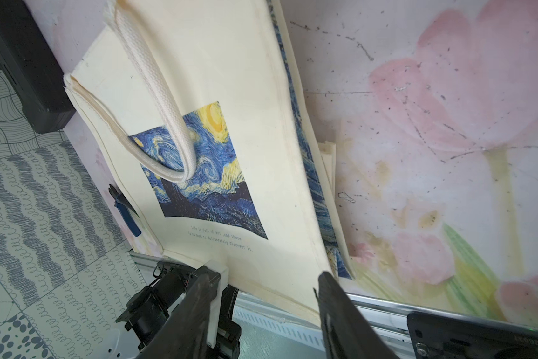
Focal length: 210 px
Input: Where does the canvas bag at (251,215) sit laterally compared with the fingertips? I need it in mm. Roughly is fine. Tell me briefly.
Output: Approximately 13mm left.
Input: Measured only along the gripper's pointing direction, how far away from the fingertips is the canvas bag? I need it in mm. Roughly is fine. Tell me briefly.
Output: Estimated 121mm.
